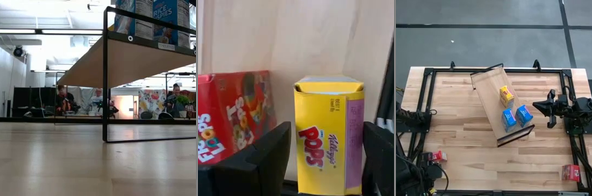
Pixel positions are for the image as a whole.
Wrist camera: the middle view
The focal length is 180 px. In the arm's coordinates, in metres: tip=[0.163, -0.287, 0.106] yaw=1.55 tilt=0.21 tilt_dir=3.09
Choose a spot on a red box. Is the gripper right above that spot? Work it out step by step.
Red box: pixel (209, 117)
Where the gripper would land: (329, 130)
Error right in the picture ≈ -0.072 m
Error up in the picture ≈ 0.009 m
Picture right, in the arm's axes = (cos(yaw), sin(yaw)) = (cos(1.55), sin(1.55)) = (0.021, 1.000)
Picture up, in the arm's axes = (-sin(yaw), cos(yaw)) = (-1.000, 0.021)
Move = error right × picture right + error up × picture up = -0.072 × (0.021, 1.000) + 0.009 × (-1.000, 0.021) = (-0.011, -0.072) m
Goal = tip + move = (0.163, -0.287) + (-0.011, -0.072) = (0.152, -0.359) m
Length of the move = √((-0.011)² + (-0.072)²) = 0.073 m
Lined up (within 0.02 m)? 0.073 ≥ 0.02, so no
